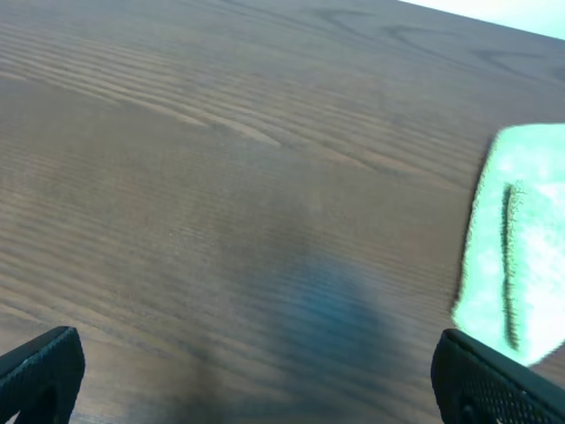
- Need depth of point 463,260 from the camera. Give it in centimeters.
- 27.2 cm
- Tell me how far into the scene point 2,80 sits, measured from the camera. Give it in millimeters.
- 298 mm
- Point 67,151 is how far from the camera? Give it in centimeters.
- 26.6 cm
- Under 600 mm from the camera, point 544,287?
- yes
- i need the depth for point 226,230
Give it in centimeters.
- 25.1 cm
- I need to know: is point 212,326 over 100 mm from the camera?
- yes
